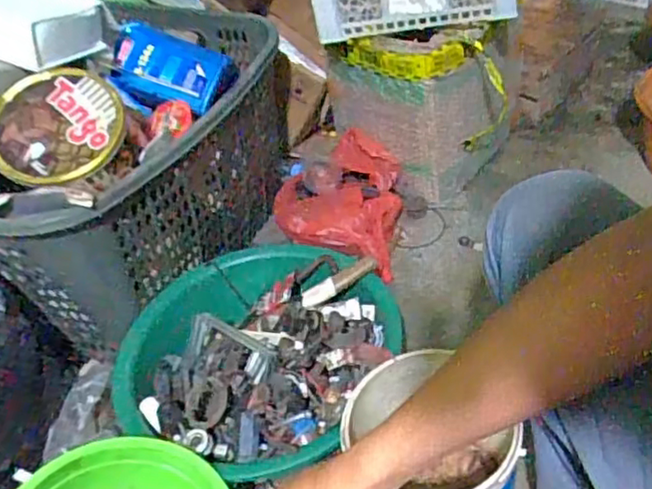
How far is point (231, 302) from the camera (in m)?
0.786
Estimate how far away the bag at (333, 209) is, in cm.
109.5
